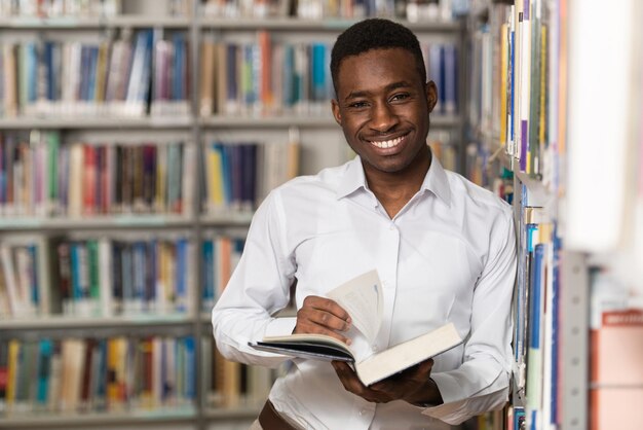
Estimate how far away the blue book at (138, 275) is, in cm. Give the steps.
Endpoints: (139, 241), (139, 309)
True size ≈ 26.1 cm
Apparent size = 309 - 241 = 68 px
Focal length ≈ 940 px
Depth = focal length * true size / apparent size = 940 * 26.1 / 68 = 360.8 cm
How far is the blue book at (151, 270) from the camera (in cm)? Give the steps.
Endpoints: (151, 241), (150, 308)
True size ≈ 26.0 cm
Apparent size = sqrt((151 - 150)^2 + (308 - 241)^2) = 67 px
Depth = focal length * true size / apparent size = 940 * 26.0 / 67 = 364.8 cm
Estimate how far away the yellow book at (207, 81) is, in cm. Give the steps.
Endpoints: (208, 38), (206, 116)
True size ≈ 29.1 cm
Apparent size = sqrt((208 - 206)^2 + (116 - 38)^2) = 78 px
Depth = focal length * true size / apparent size = 940 * 29.1 / 78 = 350.7 cm
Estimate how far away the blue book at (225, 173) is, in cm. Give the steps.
Endpoints: (219, 142), (231, 202)
True size ≈ 23.3 cm
Apparent size = sqrt((231 - 219)^2 + (202 - 142)^2) = 61 px
Depth = focal length * true size / apparent size = 940 * 23.3 / 61 = 359.0 cm
